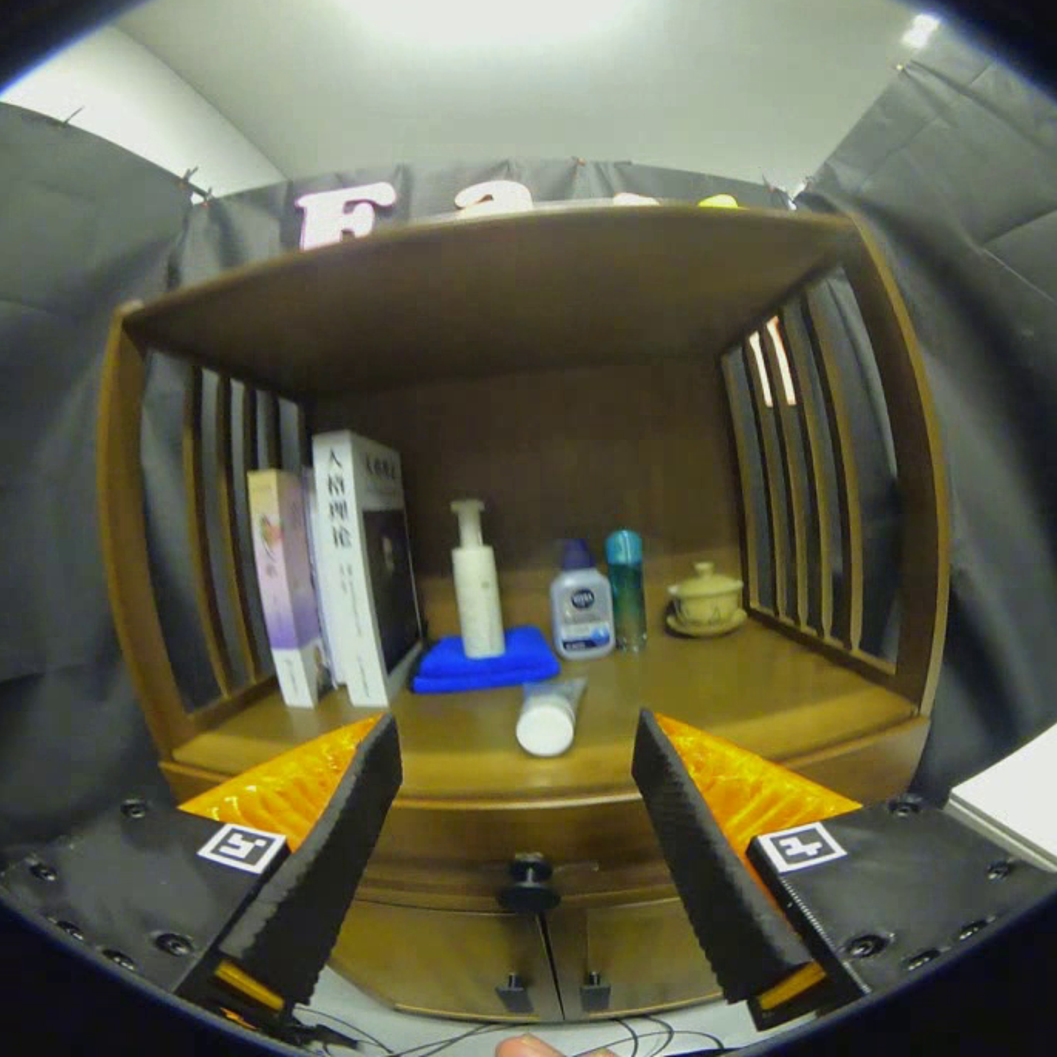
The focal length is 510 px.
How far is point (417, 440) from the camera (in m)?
0.594
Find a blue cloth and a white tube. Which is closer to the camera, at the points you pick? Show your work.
Blue cloth: pixel (525, 665), depth ≈ 44.2 cm
White tube: pixel (547, 722), depth ≈ 28.8 cm
Compare the depths: 28.8 < 44.2
Answer: white tube
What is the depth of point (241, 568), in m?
0.414
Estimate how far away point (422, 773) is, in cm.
27.7
